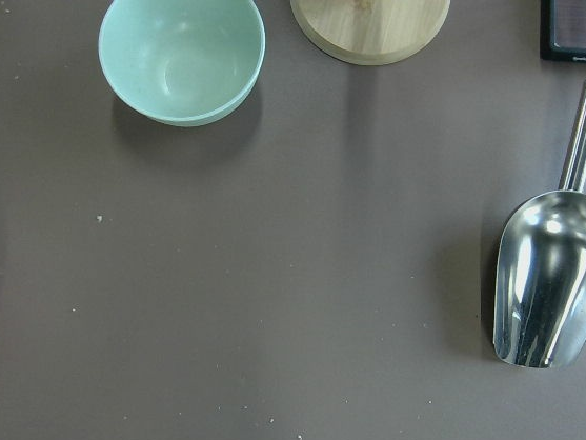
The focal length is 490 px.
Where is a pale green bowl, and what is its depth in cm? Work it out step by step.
Location: (181, 60)
Edge pixels: (101, 63), (261, 63)
Span in the image = 261 − 101 = 160 px
True span ≈ 12.9 cm
Depth = focal length × true span ÷ span in the image = 490 × 12.9 ÷ 160 = 39.5 cm
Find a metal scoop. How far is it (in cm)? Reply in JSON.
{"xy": [560, 252], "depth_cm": 40.1}
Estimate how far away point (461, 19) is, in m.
0.457
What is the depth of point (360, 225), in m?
0.431
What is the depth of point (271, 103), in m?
0.445
